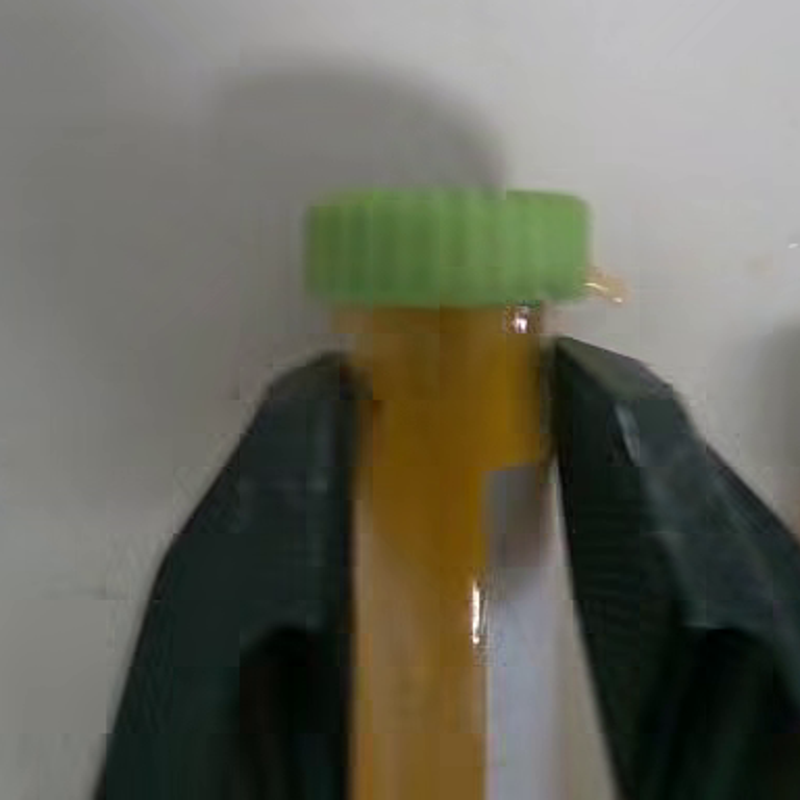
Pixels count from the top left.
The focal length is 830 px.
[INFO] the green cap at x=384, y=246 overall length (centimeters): 4
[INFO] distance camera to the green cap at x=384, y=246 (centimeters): 9
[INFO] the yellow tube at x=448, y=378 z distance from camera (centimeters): 10
